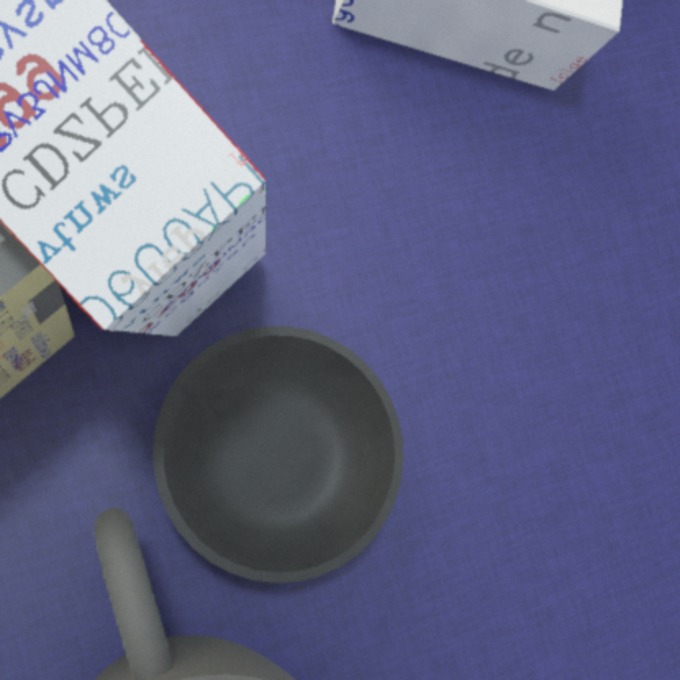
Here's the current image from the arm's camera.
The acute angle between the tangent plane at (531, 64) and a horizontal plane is 90 deg.
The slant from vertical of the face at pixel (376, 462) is 36 deg.
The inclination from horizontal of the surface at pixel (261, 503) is 0 deg.
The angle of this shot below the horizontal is 70 deg.
